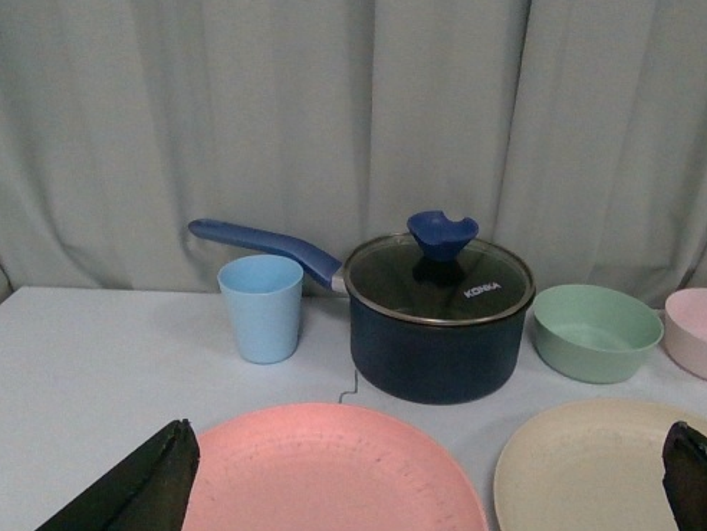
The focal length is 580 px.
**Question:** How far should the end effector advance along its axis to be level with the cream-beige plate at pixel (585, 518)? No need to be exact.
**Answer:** 189 mm

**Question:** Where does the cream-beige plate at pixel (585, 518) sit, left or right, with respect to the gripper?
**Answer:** right

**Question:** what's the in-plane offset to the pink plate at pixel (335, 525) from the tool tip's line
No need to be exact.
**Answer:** left by 30 mm; down by 258 mm

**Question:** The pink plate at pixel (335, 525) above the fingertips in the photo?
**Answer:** no

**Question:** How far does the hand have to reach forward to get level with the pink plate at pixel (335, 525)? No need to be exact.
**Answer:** 187 mm

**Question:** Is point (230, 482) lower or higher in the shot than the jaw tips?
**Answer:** lower

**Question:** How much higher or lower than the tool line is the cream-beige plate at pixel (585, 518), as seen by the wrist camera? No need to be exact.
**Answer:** down by 255 mm

